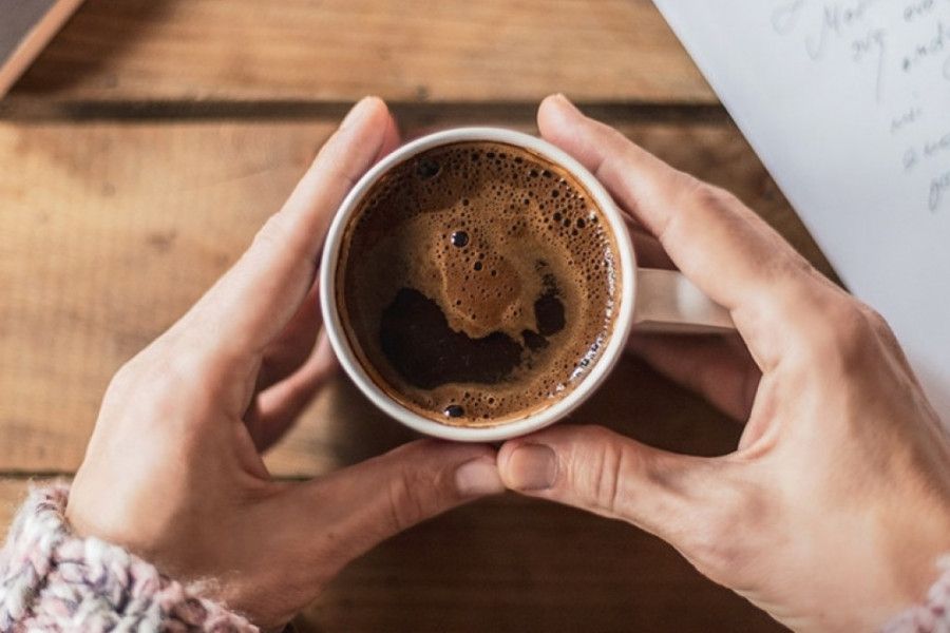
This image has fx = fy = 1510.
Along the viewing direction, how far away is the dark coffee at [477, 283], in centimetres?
Depth: 41.6 centimetres.
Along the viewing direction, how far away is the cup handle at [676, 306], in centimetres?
Depth: 40.1 centimetres.
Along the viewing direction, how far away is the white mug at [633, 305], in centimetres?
Depth: 39.4 centimetres.
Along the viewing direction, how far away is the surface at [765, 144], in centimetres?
Depth: 46.7 centimetres.
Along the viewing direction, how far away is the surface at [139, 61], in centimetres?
Depth: 47.1 centimetres.
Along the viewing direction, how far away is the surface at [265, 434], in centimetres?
Depth: 45.8 centimetres.
